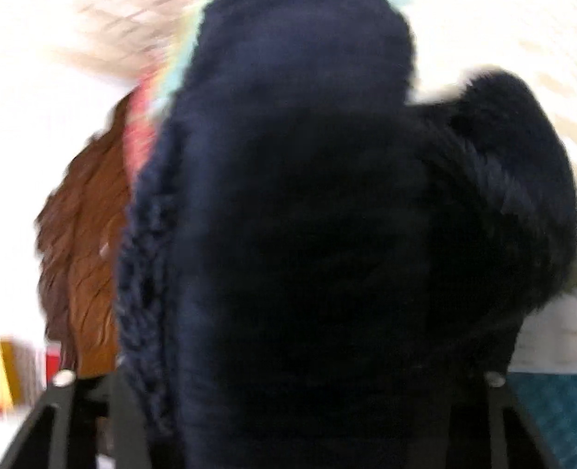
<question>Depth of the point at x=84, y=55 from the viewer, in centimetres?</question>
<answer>I'd say 96.1 centimetres.</answer>
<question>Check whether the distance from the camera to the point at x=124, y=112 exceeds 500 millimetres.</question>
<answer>yes</answer>
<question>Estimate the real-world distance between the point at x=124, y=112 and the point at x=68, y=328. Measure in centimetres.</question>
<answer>About 103.4 centimetres, straight-line.</answer>
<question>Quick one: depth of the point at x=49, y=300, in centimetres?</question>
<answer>I'd estimate 83.0 centimetres.</answer>
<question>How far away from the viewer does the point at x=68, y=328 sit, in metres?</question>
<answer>It's about 0.845 metres away.</answer>
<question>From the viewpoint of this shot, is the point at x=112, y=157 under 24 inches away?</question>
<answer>no</answer>
